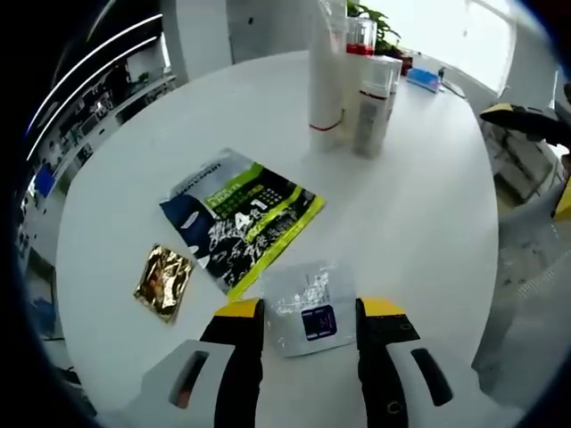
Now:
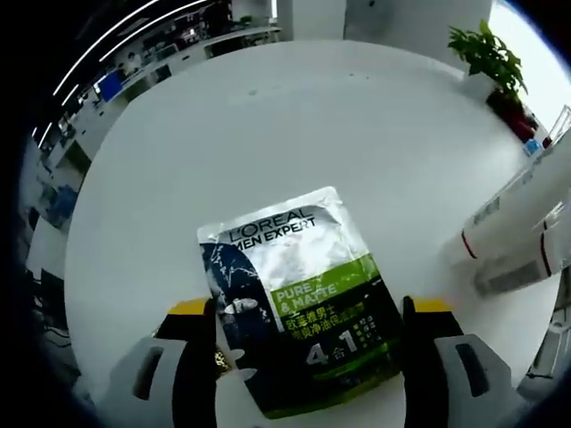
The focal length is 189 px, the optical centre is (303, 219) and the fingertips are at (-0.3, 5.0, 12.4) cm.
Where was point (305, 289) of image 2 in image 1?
[223, 191]
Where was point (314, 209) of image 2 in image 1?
[218, 161]
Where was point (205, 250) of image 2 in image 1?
[163, 205]
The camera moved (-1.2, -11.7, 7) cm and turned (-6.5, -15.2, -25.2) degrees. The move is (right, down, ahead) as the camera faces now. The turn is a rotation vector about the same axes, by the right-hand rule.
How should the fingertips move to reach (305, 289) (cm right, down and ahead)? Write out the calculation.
Same point in image 1: (223, 191)
Lens distortion: small
Without the rotation = (223, 191) rotated by (6.5, 15.2, 25.2) degrees = (297, 152)
Parallax in y = 152 − 289 = -137 px
Pixels from centre = 152 − 219 = -67 px
Depth = (focal length × move down − pixels from centre × move ahead) / parallax = (189 × (-11.7) − (-67) × 7) / (-137) = (-2211.3 − (-469)) / (-137) = -1742.3 / (-137) = 12.7 cm
Right of the camera ≈ 0.1 cm
Down from the camera ≈ 4.9 cm
From the fingertips = (right, down, depth) − fingertips = (0.1, 4.9, 12.7) − (-0.3, 5.0, 12.4) = (0.4, -0.1, 0.3) cm
Between the fingers? yes
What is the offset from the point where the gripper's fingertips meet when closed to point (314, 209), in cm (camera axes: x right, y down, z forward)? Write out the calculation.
Same point in image 1: (218, 161)
Lens distortion: too large to triangulate
Depth ≈ 14.7 cm
Right of the camera = (x − centre x) × depth / focal length = (314 − 303) × 14.7 / 189 = 0.9 cm
Down from the camera = (y − centre y) × depth / focal length = (209 − 219) × 14.7 / 189 = -0.8 cm
From the fingertips = (right, down, depth) − fingertips = (0.9, -0.8, 14.7) − (-0.3, 5.0, 12.4) = (1.2, -5.8, 2.3) cm
Between the fingers? no
